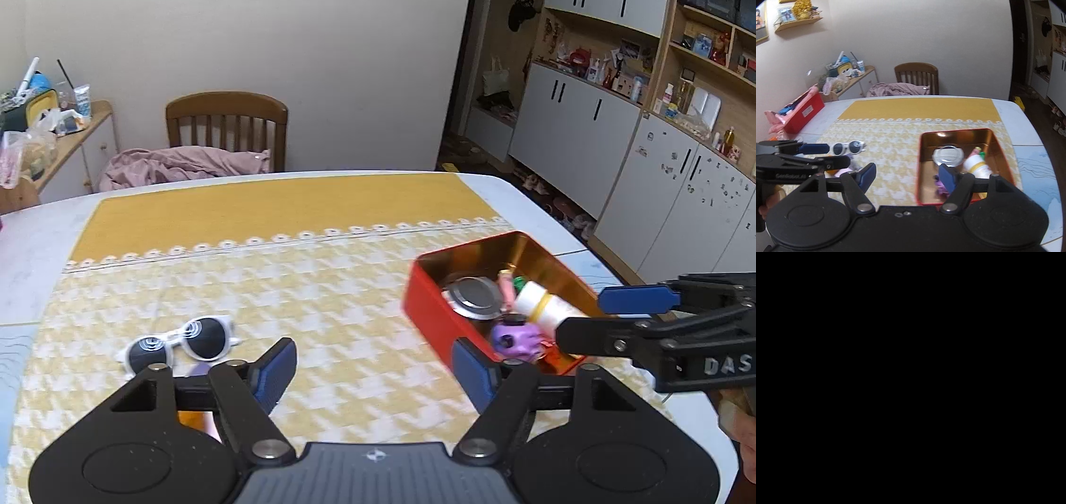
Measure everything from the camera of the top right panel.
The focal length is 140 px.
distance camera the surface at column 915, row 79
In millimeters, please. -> The camera is separated from the surface at column 915, row 79 by 1231 millimeters.
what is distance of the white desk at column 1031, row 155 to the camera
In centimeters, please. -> From the lens, the white desk at column 1031, row 155 is about 29.3 centimeters away.
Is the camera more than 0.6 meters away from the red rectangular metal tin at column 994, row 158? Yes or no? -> No
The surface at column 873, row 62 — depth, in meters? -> The estimated depth of the surface at column 873, row 62 from the camera is 1.251 meters.
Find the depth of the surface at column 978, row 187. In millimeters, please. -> From where the picture was taken, the surface at column 978, row 187 is about 80 millimeters away.
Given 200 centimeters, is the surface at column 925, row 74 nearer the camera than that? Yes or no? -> Yes
